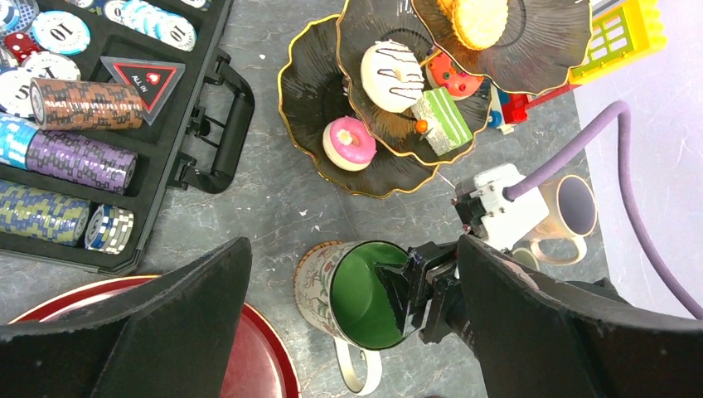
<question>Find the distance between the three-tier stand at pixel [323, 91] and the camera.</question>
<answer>465 mm</answer>
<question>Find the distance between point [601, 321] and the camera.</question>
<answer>65 mm</answer>
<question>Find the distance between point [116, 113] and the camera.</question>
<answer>302 mm</answer>
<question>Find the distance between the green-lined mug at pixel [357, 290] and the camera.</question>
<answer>429 mm</answer>
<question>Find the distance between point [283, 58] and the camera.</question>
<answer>461 mm</answer>
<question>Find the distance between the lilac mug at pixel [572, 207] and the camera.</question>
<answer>515 mm</answer>
